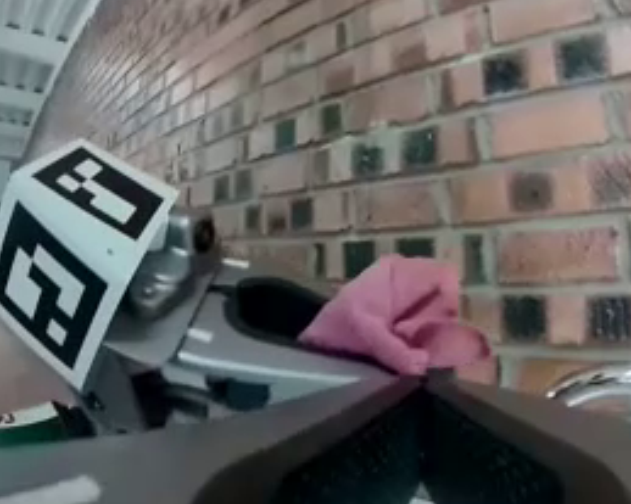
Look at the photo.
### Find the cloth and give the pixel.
column 400, row 315

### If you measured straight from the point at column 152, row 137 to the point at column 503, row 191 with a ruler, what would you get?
~0.884 m.

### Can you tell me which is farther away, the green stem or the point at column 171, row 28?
No green stem in view, so I can't say.

